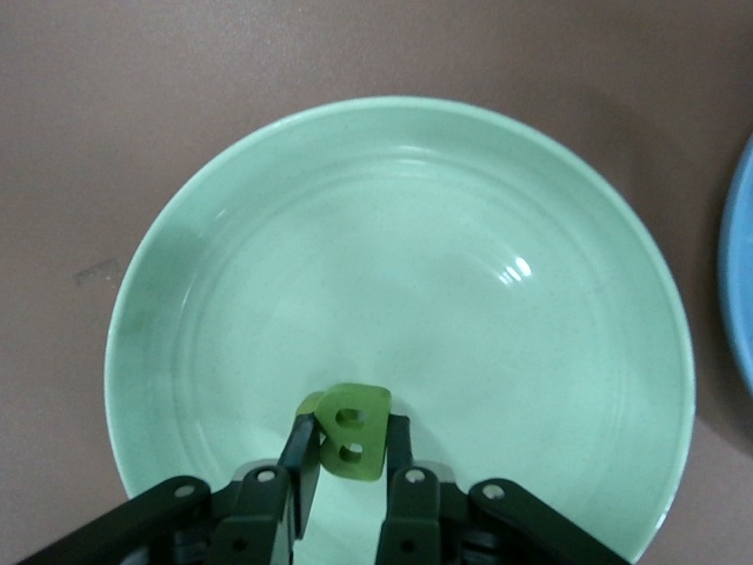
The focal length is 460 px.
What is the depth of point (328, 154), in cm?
15.8
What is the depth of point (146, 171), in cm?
17.6
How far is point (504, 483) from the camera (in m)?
0.11
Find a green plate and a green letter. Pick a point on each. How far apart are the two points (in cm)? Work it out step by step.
Green plate: at (235, 236), depth ~ 16.8 cm
Green letter: at (351, 431), depth ~ 16.0 cm
Gap in the image plane ~ 8.2 cm
Depth gap = 16.8 - 16.0 = 0.8 cm
Straight-line distance = sqrt(gap in the image plane**2 + depth gap**2) = sqrt(8.2**2 + 0.8**2) = 8.2 cm
